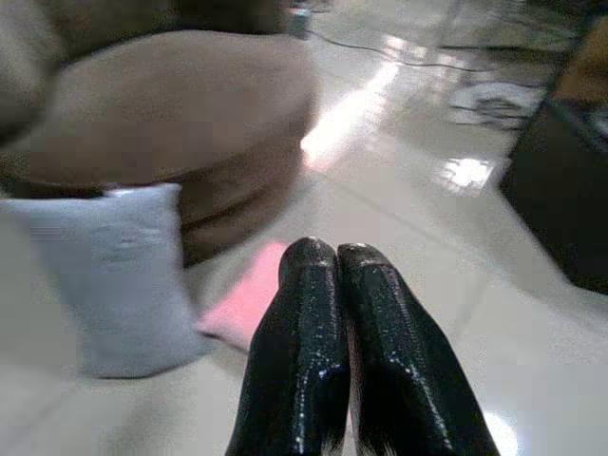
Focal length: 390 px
So how far away from us is point (273,119) in this picture, in millimetres? Just the number. Answer: 784
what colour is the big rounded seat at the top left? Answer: brown
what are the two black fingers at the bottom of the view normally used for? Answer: they're used for gripping and picking things up.
Need to know if the spot at (123,276) is further from the camera than point (247,255). Reply YES or NO. Answer: NO
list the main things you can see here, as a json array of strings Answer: ["brown padded seat", "light grey fabric item", "pink item", "black gripper fingers", "cables", "dark box-like object", "shiny tiled floor"]
